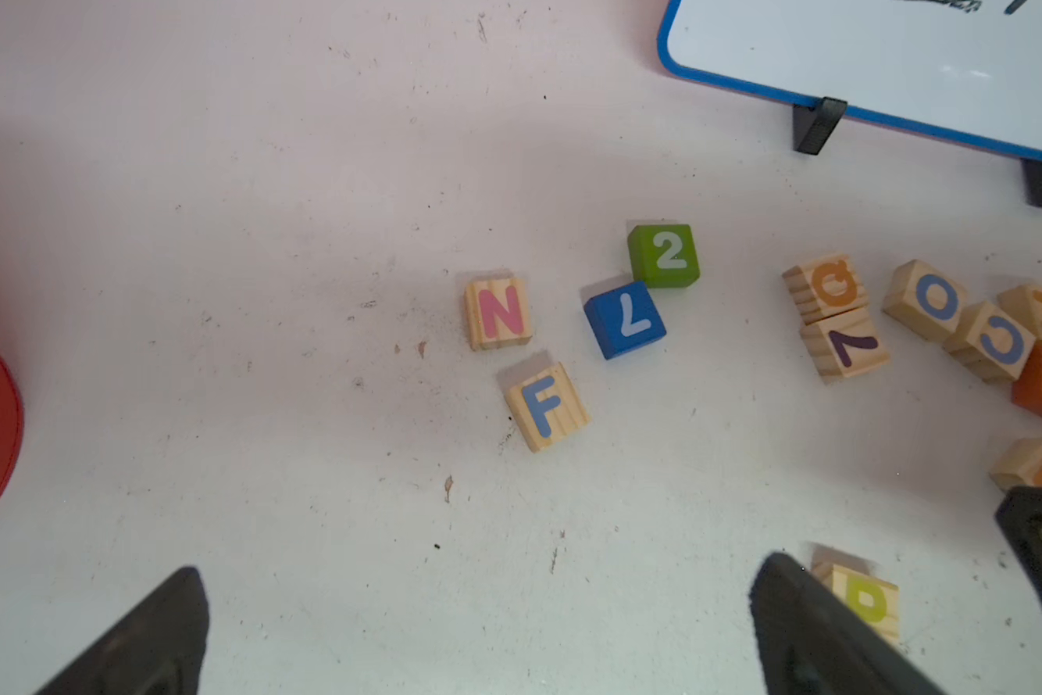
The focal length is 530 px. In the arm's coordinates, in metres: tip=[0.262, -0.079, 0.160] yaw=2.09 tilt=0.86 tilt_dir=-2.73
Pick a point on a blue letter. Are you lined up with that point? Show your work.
Blue letter: pixel (537, 404)
Going straight down, the gripper lands at: (419, 555)
Error right in the image ≈ 0.053 m
Error up in the image ≈ 0.060 m
Image right, in the arm's axes = (cos(yaw), sin(yaw)) = (cos(2.09), sin(2.09)) = (-0.496, 0.868)
Image up, in the arm's axes = (-sin(yaw), cos(yaw)) = (-0.868, -0.496)
Move = error right * image right + error up * image up = 0.053 * (-0.496, 0.868) + 0.060 * (-0.868, -0.496) = (-0.078, 0.016) m
Goal = tip + move = (0.262, -0.079) + (-0.078, 0.016) = (0.184, -0.063) m
Length of the move = sqrt((-0.078)^2 + 0.016^2) = 0.080 m
Lined up (within 0.02 m)? 0.080 >= 0.02, so no
